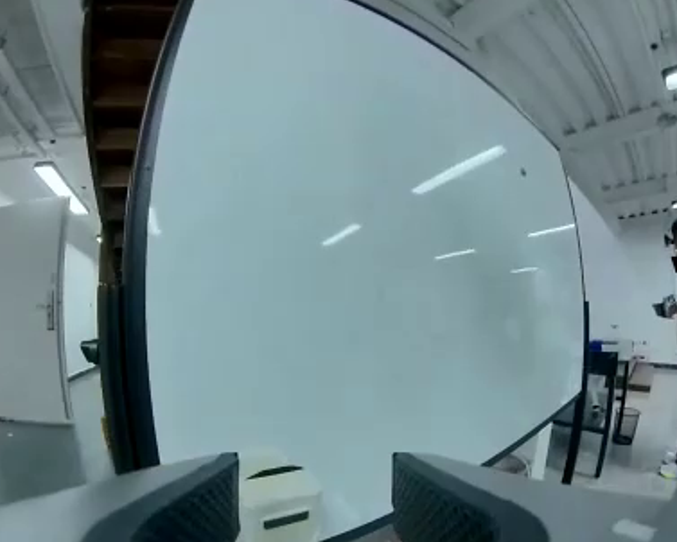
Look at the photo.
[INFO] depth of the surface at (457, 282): 39.8 cm.
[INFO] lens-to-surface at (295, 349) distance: 25.9 cm.
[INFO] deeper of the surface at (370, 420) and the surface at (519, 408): The surface at (519, 408).
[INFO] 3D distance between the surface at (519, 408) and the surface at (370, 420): 39.7 cm.
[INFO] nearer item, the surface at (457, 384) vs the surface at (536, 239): The surface at (457, 384).
